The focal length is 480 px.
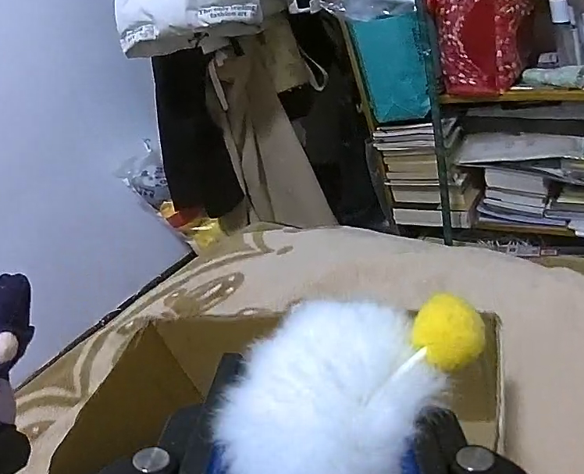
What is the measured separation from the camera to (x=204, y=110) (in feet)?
3.740

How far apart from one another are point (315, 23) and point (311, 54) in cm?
9.1

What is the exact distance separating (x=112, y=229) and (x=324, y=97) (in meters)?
0.698

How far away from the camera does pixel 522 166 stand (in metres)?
0.992

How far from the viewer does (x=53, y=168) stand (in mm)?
1180

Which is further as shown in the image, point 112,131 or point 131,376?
point 112,131

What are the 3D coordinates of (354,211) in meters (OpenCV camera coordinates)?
(0.171, -0.071, 1.324)

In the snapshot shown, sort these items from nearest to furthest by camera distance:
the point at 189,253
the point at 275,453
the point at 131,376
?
the point at 275,453 → the point at 131,376 → the point at 189,253

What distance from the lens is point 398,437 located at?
0.272ft

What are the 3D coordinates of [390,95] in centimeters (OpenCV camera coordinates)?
(21.9, -31.8, 103.4)

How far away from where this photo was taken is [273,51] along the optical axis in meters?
1.134

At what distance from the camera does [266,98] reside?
1.163 meters

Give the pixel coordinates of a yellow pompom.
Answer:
[448,332]

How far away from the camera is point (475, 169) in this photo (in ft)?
3.544

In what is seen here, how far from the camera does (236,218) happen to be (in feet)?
4.250

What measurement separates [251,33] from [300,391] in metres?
1.120

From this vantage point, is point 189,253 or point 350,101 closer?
point 350,101

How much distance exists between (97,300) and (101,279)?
64mm
